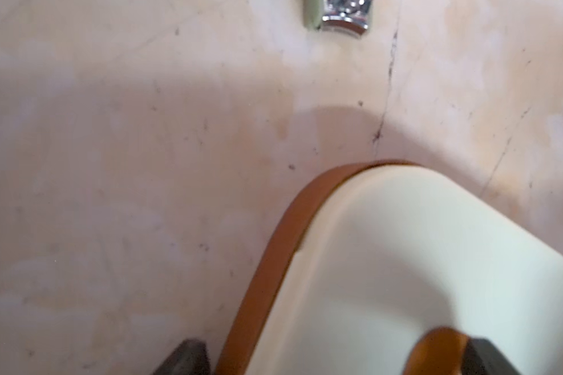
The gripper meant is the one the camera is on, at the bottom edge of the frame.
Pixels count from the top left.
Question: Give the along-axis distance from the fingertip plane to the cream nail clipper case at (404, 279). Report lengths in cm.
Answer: 0.6 centimeters

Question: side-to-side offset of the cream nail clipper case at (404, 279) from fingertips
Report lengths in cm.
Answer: 1.7 centimeters right

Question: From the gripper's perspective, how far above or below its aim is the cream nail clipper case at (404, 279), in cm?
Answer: 1.9 centimeters up

